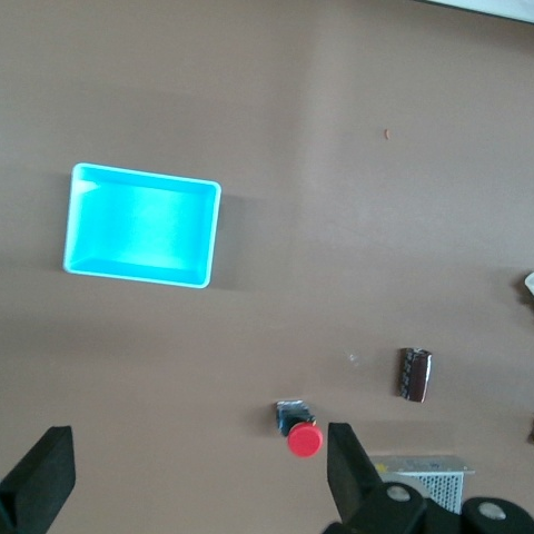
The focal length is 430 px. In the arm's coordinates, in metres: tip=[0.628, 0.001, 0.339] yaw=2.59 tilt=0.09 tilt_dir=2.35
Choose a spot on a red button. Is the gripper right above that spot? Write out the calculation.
Red button: pixel (305, 439)
Going straight down, the gripper lands at: (196, 292)
Offset right in the picture ~ 0.112 m
Offset up in the picture ~ -0.151 m
Picture right, in the arm's axes = (cos(yaw), sin(yaw)) = (cos(2.59), sin(2.59)) = (-0.852, 0.524)
Picture up, in the arm's axes = (-sin(yaw), cos(yaw)) = (-0.524, -0.852)
Move = offset right * picture right + offset up * picture up = 0.112 * (-0.852, 0.524) + (-0.151) * (-0.524, -0.852) = (-0.016, 0.187) m
Target = tip + move = (0.628, 0.001) + (-0.016, 0.187) = (0.612, 0.188) m
Length of the move = sqrt((-0.016)**2 + 0.187**2) = 0.188 m
Lined up (within 0.02 m)? 0.188 >= 0.02, so no
